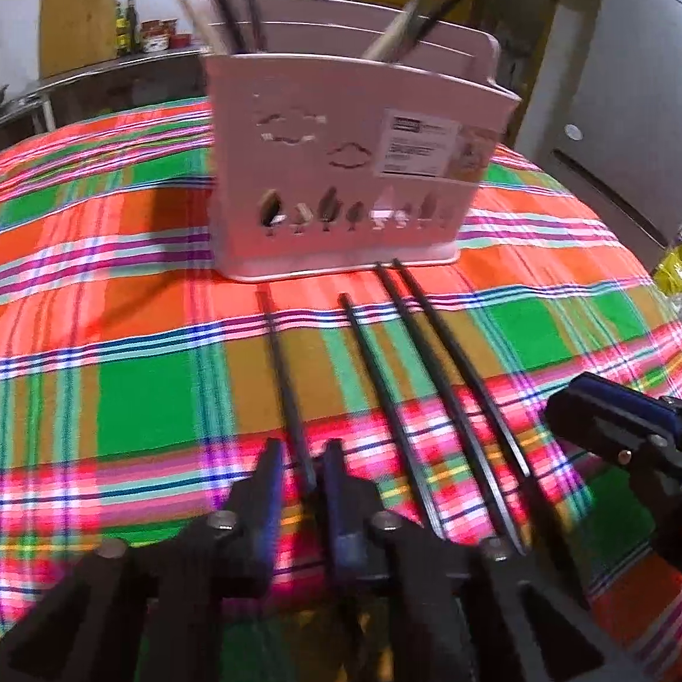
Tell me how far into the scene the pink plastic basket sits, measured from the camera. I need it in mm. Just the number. 137
